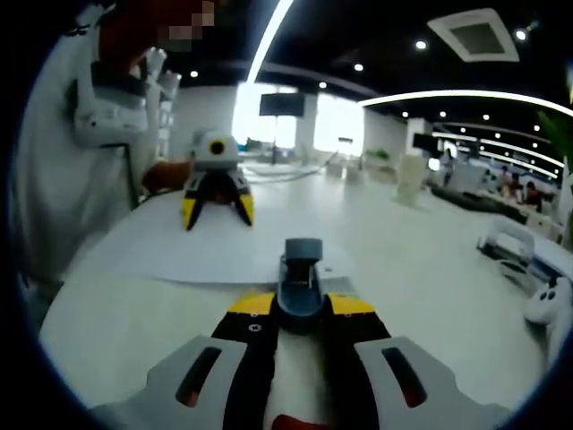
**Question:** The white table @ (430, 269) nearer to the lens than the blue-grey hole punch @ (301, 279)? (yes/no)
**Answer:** no

